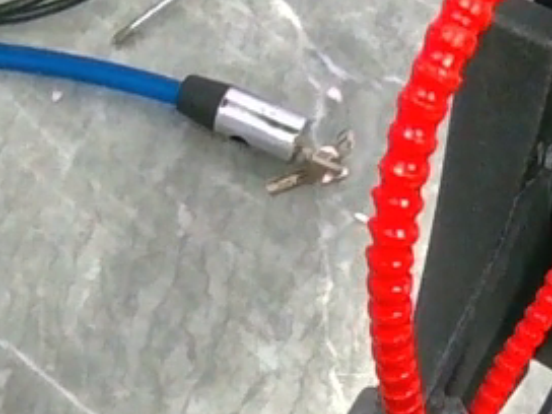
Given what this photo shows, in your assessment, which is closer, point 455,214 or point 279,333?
point 455,214

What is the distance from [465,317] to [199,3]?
1.163ft

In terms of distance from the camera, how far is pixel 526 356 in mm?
152

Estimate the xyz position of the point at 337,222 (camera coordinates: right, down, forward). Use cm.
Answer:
(3.2, 0.8, 43.4)

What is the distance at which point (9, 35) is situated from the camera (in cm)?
46.3

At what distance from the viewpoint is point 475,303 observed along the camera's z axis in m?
0.169

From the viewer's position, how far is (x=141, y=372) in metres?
0.383

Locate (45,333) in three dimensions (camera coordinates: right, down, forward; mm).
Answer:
(-93, 54, 387)

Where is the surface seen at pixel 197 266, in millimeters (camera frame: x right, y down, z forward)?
(-33, 28, 412)

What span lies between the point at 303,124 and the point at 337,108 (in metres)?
0.045

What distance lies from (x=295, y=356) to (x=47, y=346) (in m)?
0.102

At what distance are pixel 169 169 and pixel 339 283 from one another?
0.097 m

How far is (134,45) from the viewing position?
471 mm

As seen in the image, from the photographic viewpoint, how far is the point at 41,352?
1.254 ft

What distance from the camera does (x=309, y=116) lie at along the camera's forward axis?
46.4 cm

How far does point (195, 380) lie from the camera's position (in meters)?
0.383

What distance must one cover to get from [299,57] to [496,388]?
0.347m

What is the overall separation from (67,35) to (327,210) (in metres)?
0.153

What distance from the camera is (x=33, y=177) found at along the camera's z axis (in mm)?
425

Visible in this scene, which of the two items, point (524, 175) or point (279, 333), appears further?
point (279, 333)
